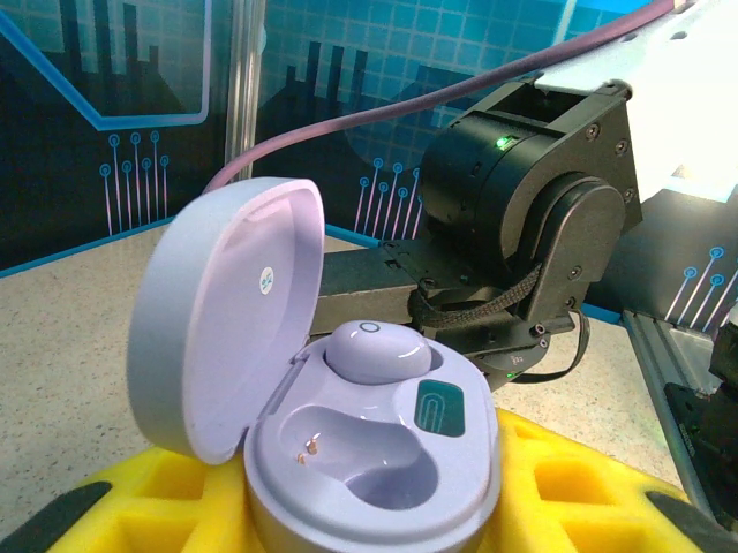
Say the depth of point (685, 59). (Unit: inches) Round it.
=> approx. 7 inches
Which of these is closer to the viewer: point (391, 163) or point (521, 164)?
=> point (521, 164)
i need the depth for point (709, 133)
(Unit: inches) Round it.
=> approx. 7 inches
